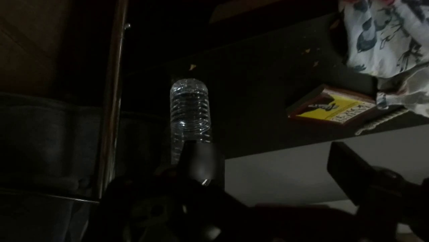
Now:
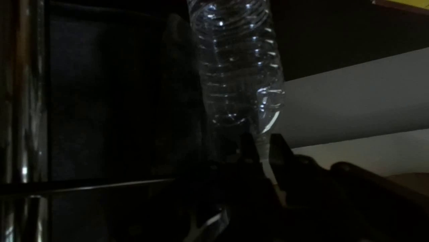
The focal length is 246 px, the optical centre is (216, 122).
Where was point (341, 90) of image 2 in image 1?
[299, 164]
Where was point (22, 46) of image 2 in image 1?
[107, 146]
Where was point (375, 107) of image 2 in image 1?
[326, 179]
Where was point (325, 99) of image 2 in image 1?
[287, 170]
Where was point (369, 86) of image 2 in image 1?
[321, 162]
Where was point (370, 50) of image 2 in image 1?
[305, 138]
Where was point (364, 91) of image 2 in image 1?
[317, 166]
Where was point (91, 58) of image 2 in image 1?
[119, 140]
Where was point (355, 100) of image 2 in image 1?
[311, 173]
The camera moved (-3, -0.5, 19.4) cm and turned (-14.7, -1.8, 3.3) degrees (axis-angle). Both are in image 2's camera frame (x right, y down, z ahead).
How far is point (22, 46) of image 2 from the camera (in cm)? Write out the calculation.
Same point in image 1: (107, 146)
Lens distortion: small
With the camera's turn undone = (107, 146) rotated by (14.7, 1.8, -3.3) degrees = (115, 89)
Parallax in x = 115 − 22 = 93 px
Pixels from centre = 115 − 216 = -101 px
Depth = (focal length × move right − pixels from centre × move ahead) ÷ parallax = (246 × (-3) − (-101) × 19.4) ÷ 93 = (-738 − (-1959.4)) ÷ 93 = 1221.4 ÷ 93 = 13.1 cm
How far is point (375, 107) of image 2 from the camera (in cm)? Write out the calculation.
Same point in image 1: (326, 179)
Lens distortion: small
With the camera's turn undone = (326, 179) rotated by (14.7, 1.8, -3.3) degrees = (334, 109)
Parallax in x = 334 − 375 = -41 px
Pixels from centre = 334 − 216 = 118 px
Depth = (focal length × move right − pixels from centre × move ahead) ÷ parallax = (246 × (-3) − 118 × 19.4) ÷ (-41) = (-738 − 2289.2) ÷ (-41) = -3027.2 ÷ (-41) = 73.8 cm
